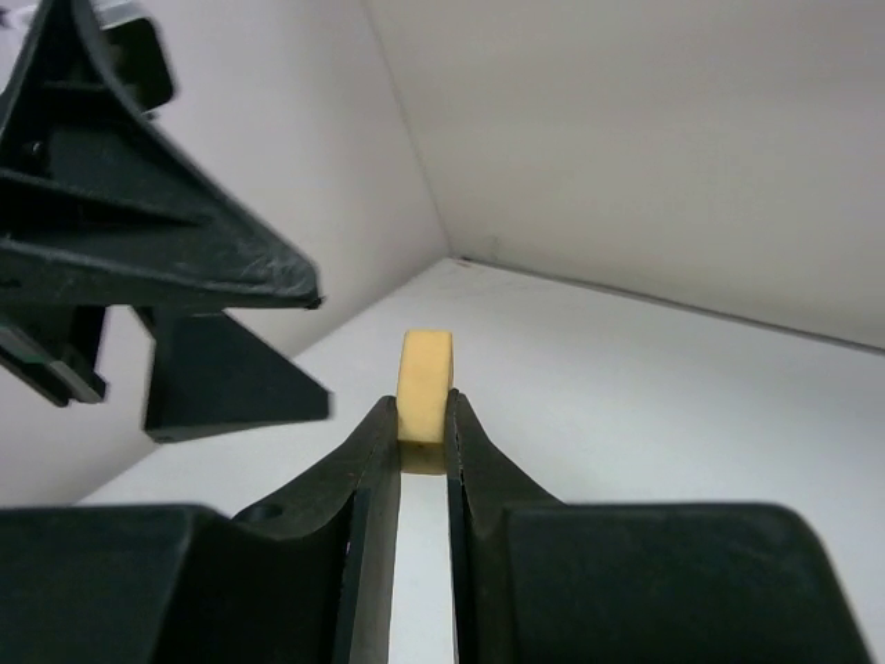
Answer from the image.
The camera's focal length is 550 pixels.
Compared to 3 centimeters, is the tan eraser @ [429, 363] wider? no
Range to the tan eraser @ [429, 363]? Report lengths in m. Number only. 0.138
